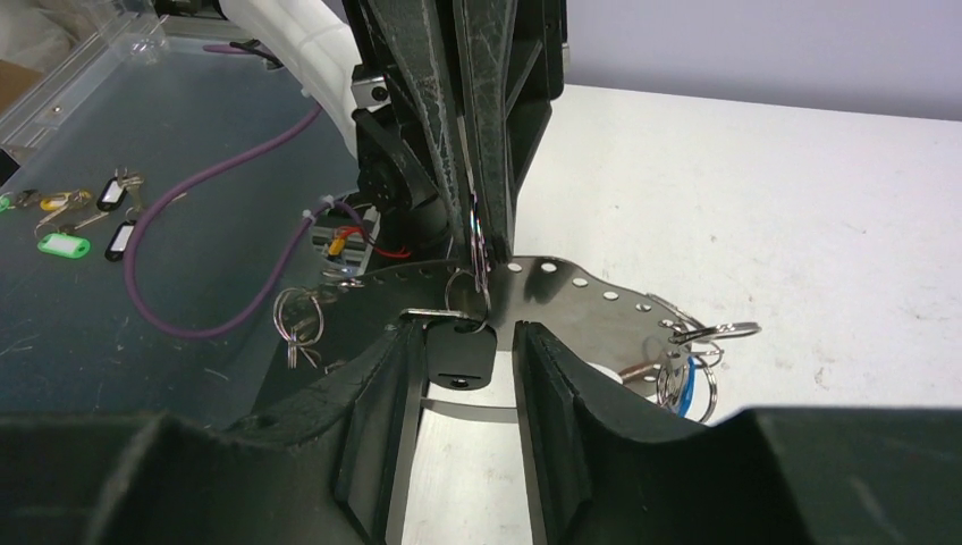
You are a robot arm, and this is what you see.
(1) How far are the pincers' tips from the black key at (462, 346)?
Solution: 6 mm.
